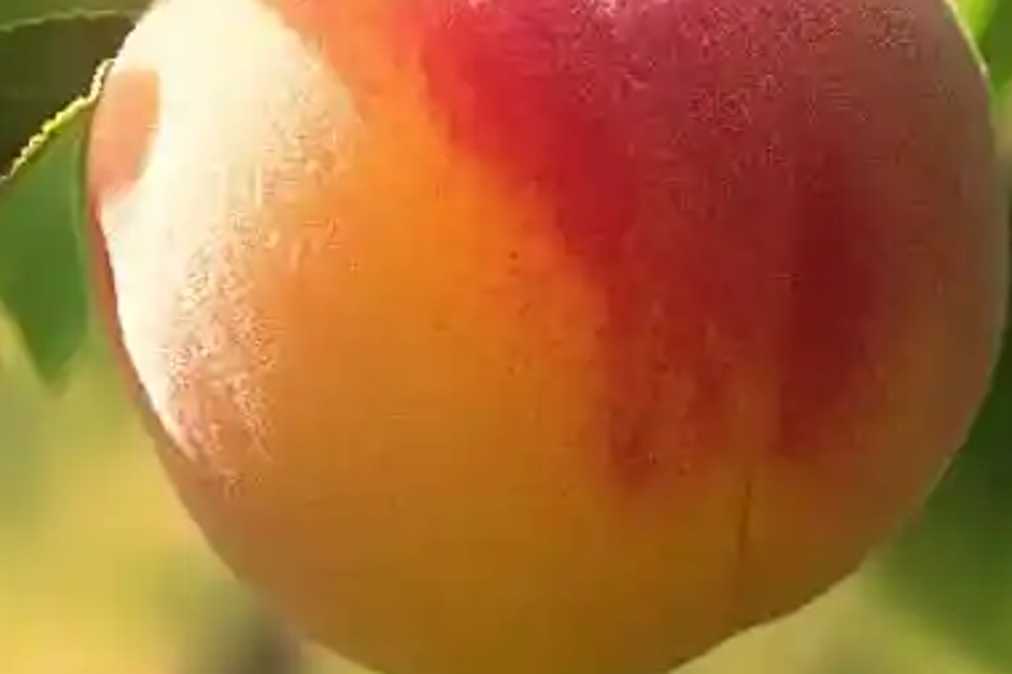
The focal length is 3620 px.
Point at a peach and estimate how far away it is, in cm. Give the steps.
Pixel: (549, 235)
Edge pixels: (118, 331), (989, 139)
Size in pixels = √((989 - 118)² + (331 - 139)²) = 892 px
Physical size ≈ 6.7 cm
Distance = focal length · physical size / size in pixels = 3620 · 6.7 / 892 = 27.2 cm
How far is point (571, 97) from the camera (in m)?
0.27
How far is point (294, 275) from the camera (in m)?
0.27
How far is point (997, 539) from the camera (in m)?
0.39
